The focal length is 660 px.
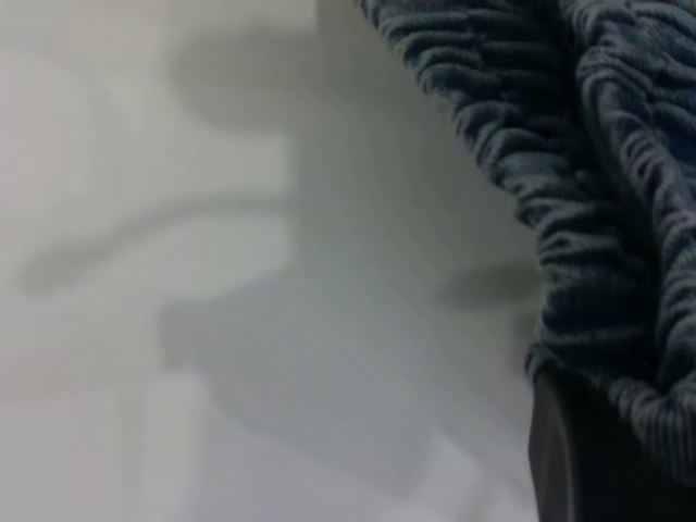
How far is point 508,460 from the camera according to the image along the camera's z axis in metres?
0.20

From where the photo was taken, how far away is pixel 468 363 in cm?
19.6

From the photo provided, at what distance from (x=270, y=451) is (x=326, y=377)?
2.6cm

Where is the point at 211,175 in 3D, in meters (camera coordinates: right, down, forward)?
(-0.039, -0.026, 0.182)

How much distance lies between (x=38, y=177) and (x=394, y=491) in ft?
0.43

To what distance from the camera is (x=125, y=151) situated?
0.18 m

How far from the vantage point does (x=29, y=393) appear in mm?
180

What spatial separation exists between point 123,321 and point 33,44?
75 millimetres

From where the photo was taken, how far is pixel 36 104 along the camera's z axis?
174 mm

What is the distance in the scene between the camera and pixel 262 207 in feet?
0.61

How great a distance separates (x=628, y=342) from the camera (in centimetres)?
12.2

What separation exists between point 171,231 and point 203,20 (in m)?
0.06

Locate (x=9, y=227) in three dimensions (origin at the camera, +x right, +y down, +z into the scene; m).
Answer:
(-0.090, -0.011, 0.175)

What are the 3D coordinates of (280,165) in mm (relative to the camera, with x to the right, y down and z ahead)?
(-21, -29, 184)

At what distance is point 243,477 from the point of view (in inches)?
7.48

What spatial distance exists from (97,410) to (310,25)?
12.0 centimetres

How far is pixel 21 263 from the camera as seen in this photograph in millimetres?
177

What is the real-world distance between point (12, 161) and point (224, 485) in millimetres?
104
